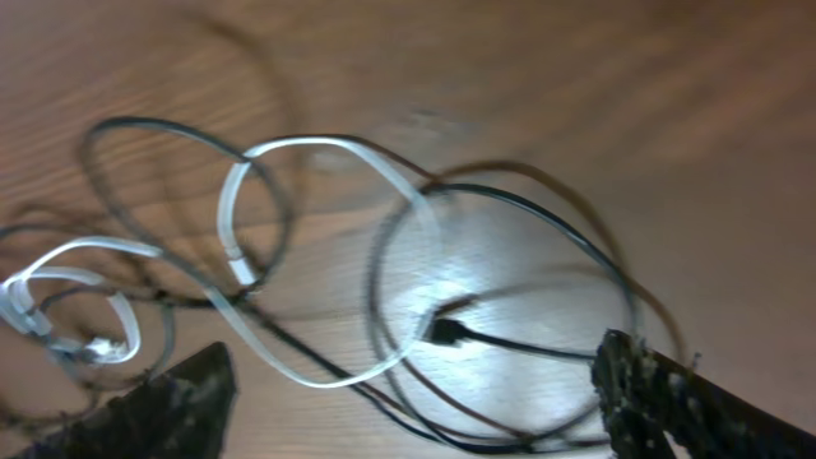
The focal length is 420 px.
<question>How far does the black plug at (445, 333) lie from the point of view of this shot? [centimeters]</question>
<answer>24.7</answer>
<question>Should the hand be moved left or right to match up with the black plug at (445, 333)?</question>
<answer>right</answer>
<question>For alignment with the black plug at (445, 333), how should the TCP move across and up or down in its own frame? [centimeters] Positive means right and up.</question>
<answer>[2.4, -8.9]</answer>
